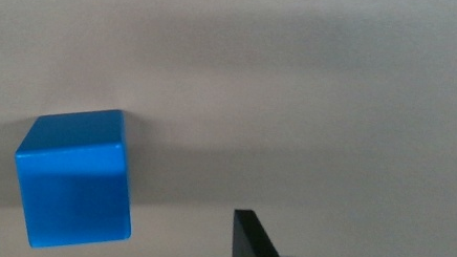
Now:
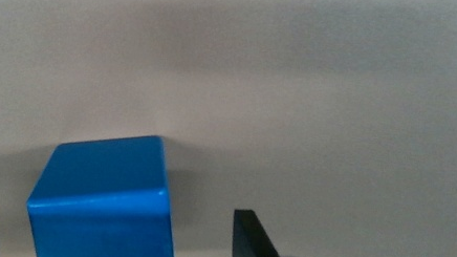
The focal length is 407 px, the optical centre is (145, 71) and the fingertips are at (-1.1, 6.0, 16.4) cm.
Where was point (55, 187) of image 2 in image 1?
[37, 143]
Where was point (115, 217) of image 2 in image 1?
[84, 165]
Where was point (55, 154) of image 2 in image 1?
[36, 123]
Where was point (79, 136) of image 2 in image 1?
[56, 110]
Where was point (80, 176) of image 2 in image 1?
[56, 137]
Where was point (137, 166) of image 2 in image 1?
[103, 129]
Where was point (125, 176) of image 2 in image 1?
[92, 136]
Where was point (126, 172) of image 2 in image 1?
[93, 134]
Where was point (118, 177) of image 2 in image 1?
[87, 137]
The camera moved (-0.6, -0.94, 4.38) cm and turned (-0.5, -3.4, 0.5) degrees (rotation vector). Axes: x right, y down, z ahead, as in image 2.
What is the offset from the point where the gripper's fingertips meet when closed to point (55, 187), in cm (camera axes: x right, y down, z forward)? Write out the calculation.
Match in image 1: (37, 143)
Lens distortion: small
With the camera's turn undone = (37, 143) rotated by (0.5, 3.4, -0.5) degrees = (63, 139)
Disparity in y = 139 − 187 = -48 px
Pixels from centre = 139 − 71 = 68 px
Depth = (focal length × move down − pixels from centre × move ahead) / disparity = (407 × (-0.94) − 68 × 4.38) / (-48) = (-382.58 − 297.84) / (-48) = -680.42 / (-48) = 14.2 cm
Right of the camera = (x − centre x) × depth / focal length = (55 − 145) × 14.2 / 407 = -3.1 cm
Down from the camera = (y − centre y) × depth / focal length = (187 − 71) × 14.2 / 407 = 4.0 cm
Offset = (right, down, depth) − fingertips = (-3.1, 4.0, 14.2) − (-1.1, 6.0, 16.4) = (-2.0, -2.0, -2.2) cm
Would the fingertips close on that exact spot? no
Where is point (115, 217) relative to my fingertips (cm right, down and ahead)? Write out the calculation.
Match in image 1: (84, 165)
Lens distortion: small
With the camera's turn undone = (84, 165) rotated by (0.5, 3.4, -0.5) degrees = (109, 161)
Disparity in y = 161 − 217 = -56 px
Pixels from centre = 161 − 71 = 90 px
Depth = (focal length × move down − pixels from centre × move ahead) / disparity = (407 × (-0.94) − 90 × 4.38) / (-56) = (-382.58 − 394.2) / (-56) = -776.78 / (-56) = 13.9 cm
Right of the camera = (x − centre x) × depth / focal length = (115 − 145) × 13.9 / 407 = -1.0 cm
Down from the camera = (y − centre y) × depth / focal length = (217 − 71) × 13.9 / 407 = 5.0 cm
Offset = (right, down, depth) − fingertips = (-1.0, 5.0, 13.9) − (-1.1, 6.0, 16.4) = (0.1, -1.0, -2.5) cm
Would the fingertips close on that exact spot? maybe
